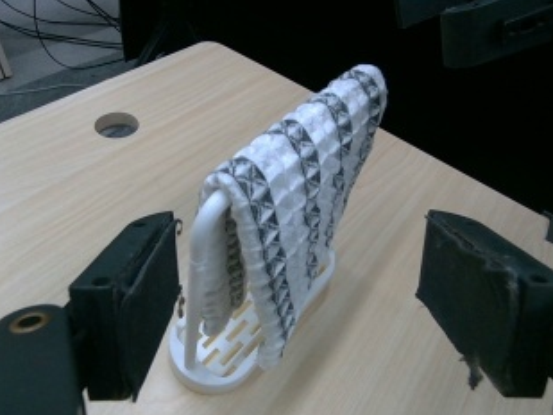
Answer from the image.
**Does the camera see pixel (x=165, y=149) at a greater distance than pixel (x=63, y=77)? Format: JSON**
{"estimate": false}

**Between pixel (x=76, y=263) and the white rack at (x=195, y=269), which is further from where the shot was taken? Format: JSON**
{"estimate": "pixel (x=76, y=263)"}

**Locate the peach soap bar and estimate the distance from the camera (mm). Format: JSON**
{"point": null, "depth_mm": null}

